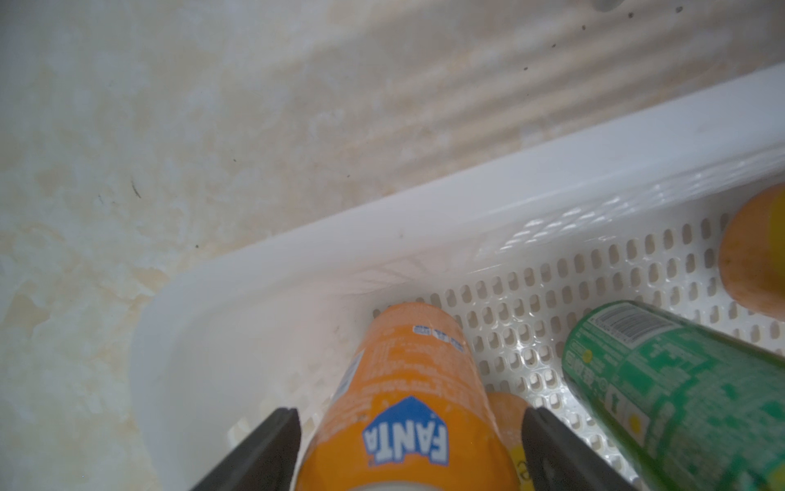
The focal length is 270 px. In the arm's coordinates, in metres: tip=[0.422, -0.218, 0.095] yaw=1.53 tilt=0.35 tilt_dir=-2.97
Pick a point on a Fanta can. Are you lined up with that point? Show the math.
Fanta can: pixel (408, 374)
Spot straight below the gripper: (410, 325)
Error right in the picture: about 0.002 m
Error up in the picture: about 0.017 m (measured in the arm's xy plane; from this camera angle, the point appears below the landing spot)
Picture right, in the arm's axes = (cos(yaw), sin(yaw)) = (cos(1.53), sin(1.53)) = (0.041, 0.999)
Picture up, in the arm's axes = (-sin(yaw), cos(yaw)) = (-0.999, 0.041)
Move = error right * picture right + error up * picture up = 0.002 * (0.041, 0.999) + 0.017 * (-0.999, 0.041) = (-0.017, 0.003) m
New position = tip + move = (0.422, -0.218) + (-0.017, 0.003) = (0.405, -0.215) m
Length of the move = sqrt((-0.017)^2 + 0.003^2) = 0.017 m
Lined up (within 0.02 m)? 0.017 < 0.02, so yes
